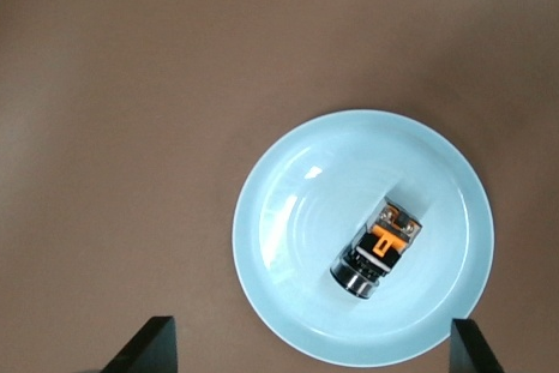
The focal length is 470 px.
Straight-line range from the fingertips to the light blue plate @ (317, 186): 7in.
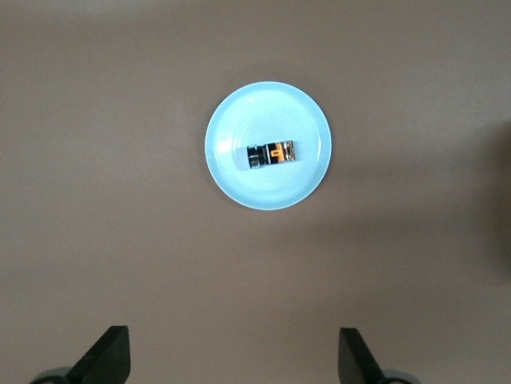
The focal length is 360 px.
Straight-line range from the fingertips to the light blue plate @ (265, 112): 16in.
